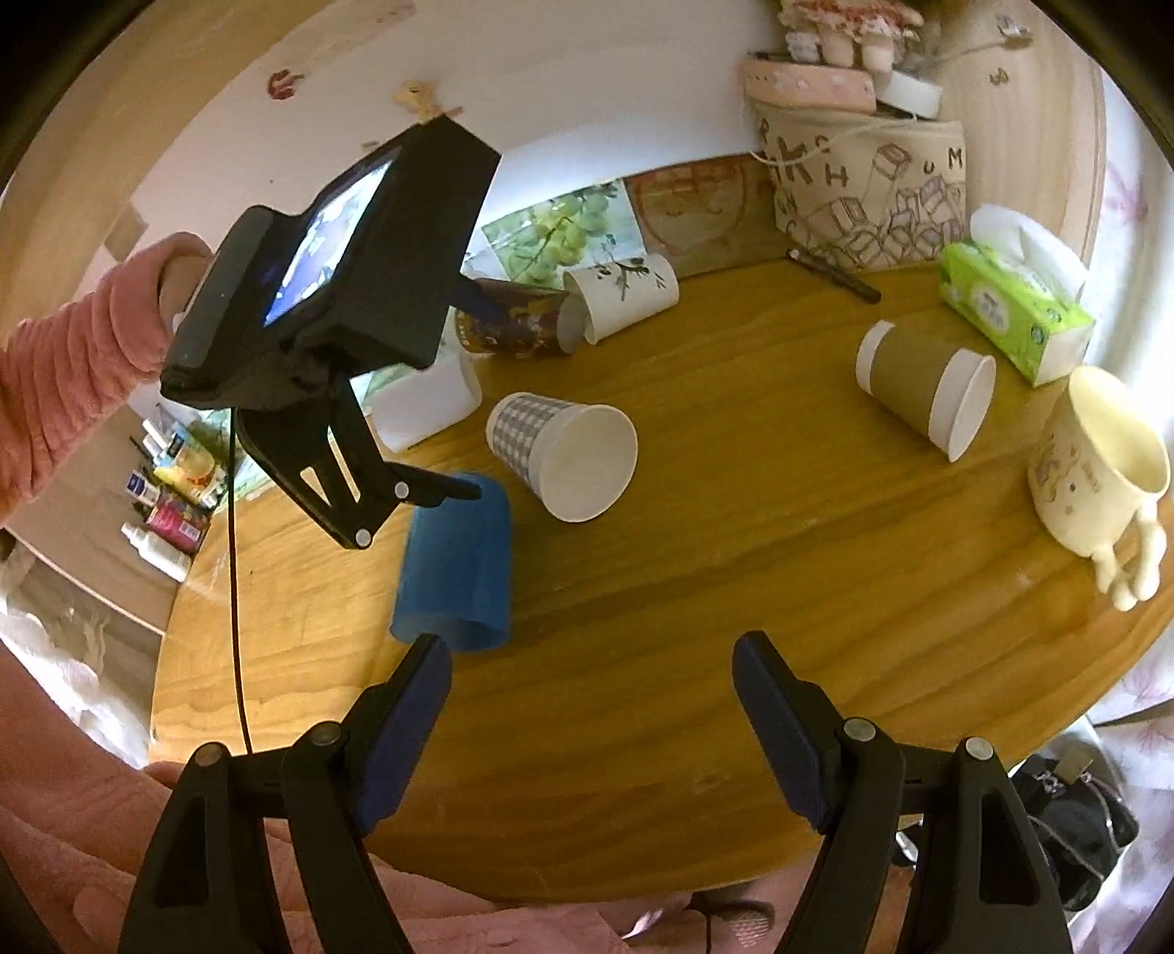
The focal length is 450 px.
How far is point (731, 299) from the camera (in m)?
0.36
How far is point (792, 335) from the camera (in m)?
0.32
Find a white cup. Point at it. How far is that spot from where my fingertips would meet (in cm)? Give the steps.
Where the fingertips would meet: at (596, 642), depth ≈ 12.9 cm
White cup: at (572, 455), depth ≈ 25.6 cm
Ahead = object depth − fingertip depth = 25.6 − 12.9 = 12.7 cm
Right of the fingertips ≈ -1.3 cm
Down from the fingertips ≈ -7.2 cm
Total distance = √(ahead² + right² + down²) = √(12.7² + (-1.3)² + (-7.2)²) = 14.7 cm
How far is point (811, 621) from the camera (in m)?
0.21
